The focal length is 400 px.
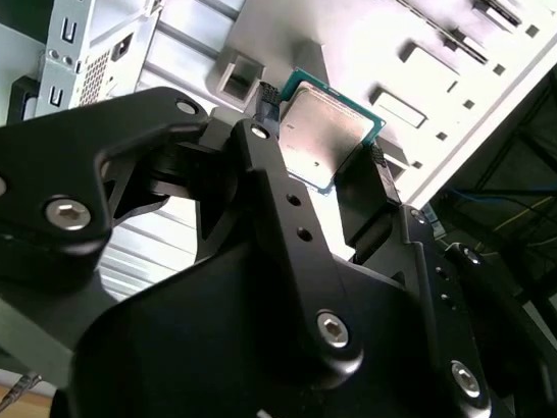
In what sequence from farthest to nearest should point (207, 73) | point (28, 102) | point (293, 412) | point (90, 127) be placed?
point (207, 73), point (28, 102), point (90, 127), point (293, 412)

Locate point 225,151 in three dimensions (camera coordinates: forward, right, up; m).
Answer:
(0.113, -0.015, 0.016)

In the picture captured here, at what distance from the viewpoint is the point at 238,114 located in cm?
13.5

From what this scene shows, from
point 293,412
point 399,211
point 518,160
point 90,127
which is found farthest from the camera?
point 518,160

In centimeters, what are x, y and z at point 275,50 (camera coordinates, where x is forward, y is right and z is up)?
(36.3, -0.2, 14.3)

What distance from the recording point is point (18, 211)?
0.205 ft

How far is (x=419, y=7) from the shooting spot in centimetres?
33.8

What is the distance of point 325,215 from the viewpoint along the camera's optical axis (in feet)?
1.57

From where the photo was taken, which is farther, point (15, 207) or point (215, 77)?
point (215, 77)

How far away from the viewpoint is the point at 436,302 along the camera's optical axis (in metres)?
0.09

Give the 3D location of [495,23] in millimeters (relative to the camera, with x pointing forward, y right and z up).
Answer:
(343, 189, 161)

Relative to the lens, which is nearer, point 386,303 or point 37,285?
point 37,285

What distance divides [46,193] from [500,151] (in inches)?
58.05

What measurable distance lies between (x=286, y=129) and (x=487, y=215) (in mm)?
1544

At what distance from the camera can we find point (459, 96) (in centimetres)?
38.5

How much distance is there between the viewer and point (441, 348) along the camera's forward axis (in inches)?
3.03

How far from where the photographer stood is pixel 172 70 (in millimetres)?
380

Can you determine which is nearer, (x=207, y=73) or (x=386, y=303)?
(x=386, y=303)

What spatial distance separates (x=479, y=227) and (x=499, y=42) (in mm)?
1282

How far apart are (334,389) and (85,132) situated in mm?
70

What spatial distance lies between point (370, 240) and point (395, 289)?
0.121ft

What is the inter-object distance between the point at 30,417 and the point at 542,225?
1782 mm

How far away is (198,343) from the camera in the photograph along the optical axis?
63mm
